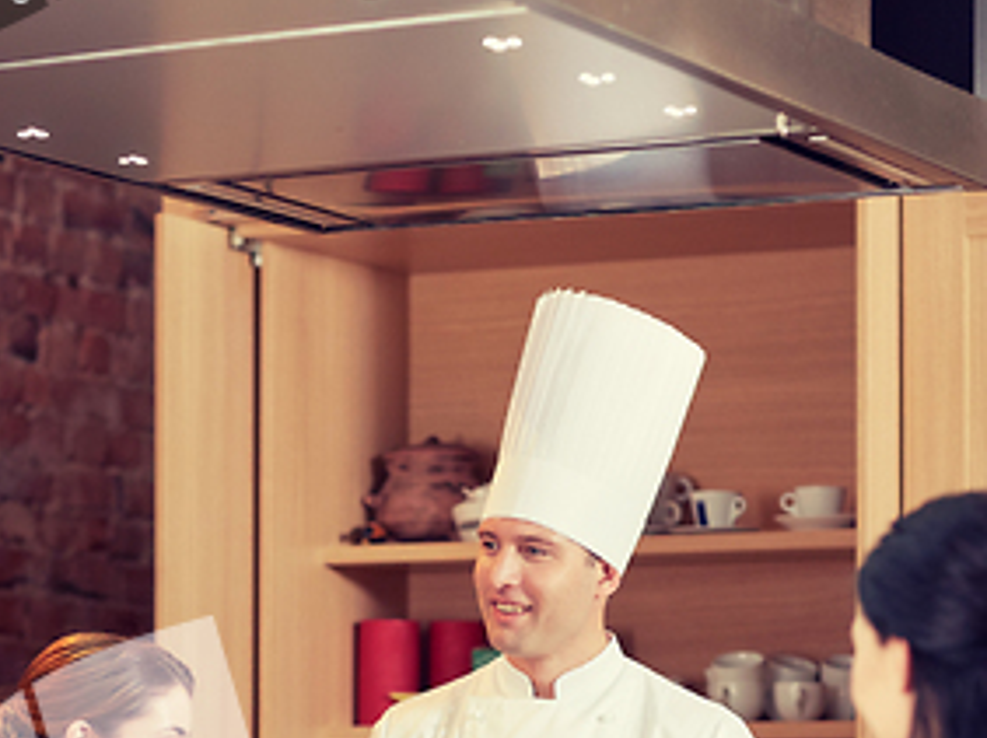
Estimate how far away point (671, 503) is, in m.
7.338
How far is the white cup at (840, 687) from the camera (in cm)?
718.4
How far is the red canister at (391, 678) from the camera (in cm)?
755.8
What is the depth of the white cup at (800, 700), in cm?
716.2
